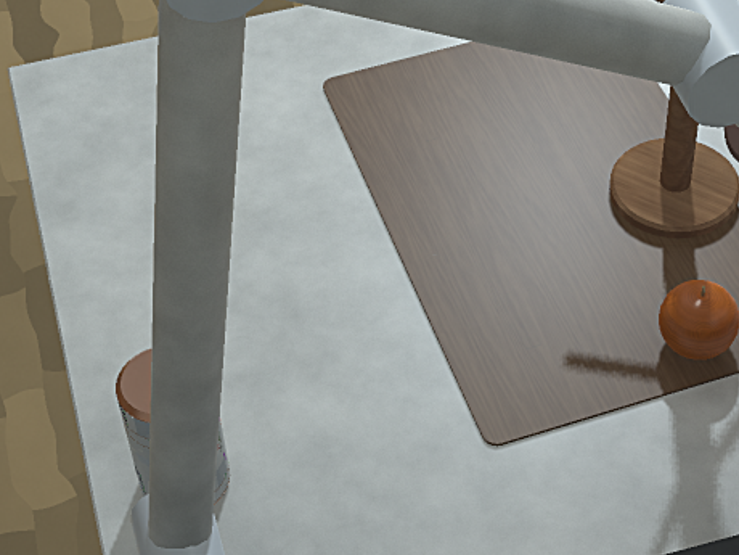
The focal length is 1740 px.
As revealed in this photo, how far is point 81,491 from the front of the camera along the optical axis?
208.8 cm

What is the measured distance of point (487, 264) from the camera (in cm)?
139.6

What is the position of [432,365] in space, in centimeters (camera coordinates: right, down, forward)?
(4.9, 6.8, 133.5)

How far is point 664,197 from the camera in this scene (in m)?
1.416

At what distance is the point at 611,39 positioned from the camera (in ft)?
2.816

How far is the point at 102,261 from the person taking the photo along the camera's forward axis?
4.664ft

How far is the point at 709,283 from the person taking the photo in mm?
1304

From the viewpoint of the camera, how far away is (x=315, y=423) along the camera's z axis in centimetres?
130.5

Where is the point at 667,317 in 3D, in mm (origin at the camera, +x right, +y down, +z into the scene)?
(223, 30, 1299)

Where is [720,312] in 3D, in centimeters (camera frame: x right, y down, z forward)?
(26.1, 2.6, 128.6)

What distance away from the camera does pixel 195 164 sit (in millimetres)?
841

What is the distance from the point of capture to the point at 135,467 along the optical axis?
4.061 feet
